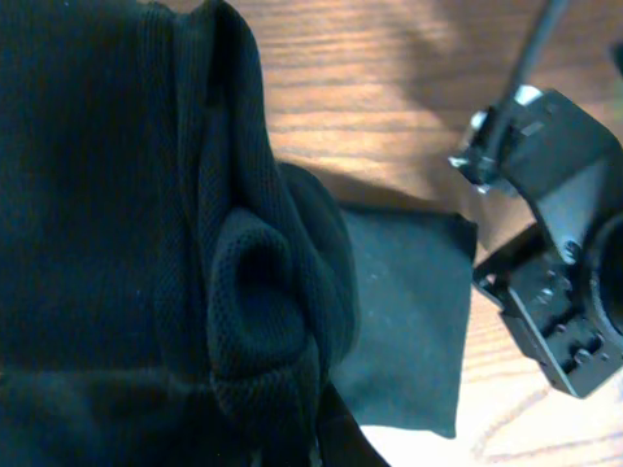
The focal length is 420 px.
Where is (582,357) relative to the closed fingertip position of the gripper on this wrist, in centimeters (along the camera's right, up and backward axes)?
(12.9, -2.2, -10.1)

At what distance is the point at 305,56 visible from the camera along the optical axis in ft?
0.894

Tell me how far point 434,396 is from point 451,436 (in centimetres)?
3.3

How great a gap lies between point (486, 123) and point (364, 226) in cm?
10.4

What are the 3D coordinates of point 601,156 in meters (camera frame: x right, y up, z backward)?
(0.124, 0.033, -0.188)

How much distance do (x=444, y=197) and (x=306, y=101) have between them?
11.7 centimetres

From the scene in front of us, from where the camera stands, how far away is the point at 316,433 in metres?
0.065

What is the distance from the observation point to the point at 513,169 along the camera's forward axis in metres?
0.190

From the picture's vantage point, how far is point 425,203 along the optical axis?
0.300 m

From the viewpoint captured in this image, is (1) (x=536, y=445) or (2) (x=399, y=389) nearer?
(2) (x=399, y=389)

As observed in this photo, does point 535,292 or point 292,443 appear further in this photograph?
point 535,292

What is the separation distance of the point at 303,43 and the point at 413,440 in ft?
0.946

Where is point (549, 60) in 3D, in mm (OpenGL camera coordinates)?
(172, 126, -315)

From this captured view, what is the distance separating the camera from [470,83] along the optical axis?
0.301 meters

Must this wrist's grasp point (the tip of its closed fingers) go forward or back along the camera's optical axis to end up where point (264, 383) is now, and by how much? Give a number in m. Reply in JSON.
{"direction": "back", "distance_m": 0.018}

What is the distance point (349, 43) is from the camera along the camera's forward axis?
27.9 centimetres

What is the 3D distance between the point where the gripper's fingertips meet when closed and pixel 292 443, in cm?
2.1

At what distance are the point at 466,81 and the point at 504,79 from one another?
0.030m

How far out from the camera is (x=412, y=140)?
29.5cm

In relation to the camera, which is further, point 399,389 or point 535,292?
point 399,389

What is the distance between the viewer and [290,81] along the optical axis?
0.891ft

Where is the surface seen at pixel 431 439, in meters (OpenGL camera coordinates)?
(0.088, -0.152, -0.315)

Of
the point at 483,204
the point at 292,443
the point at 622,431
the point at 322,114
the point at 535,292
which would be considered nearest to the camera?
the point at 292,443

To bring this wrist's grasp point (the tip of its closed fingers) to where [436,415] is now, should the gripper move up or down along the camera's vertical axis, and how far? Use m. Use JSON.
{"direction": "down", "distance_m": 0.092}

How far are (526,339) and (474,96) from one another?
179 millimetres

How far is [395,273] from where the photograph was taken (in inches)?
11.13

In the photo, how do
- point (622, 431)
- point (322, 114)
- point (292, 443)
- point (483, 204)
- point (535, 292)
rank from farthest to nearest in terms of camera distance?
point (622, 431)
point (483, 204)
point (322, 114)
point (535, 292)
point (292, 443)
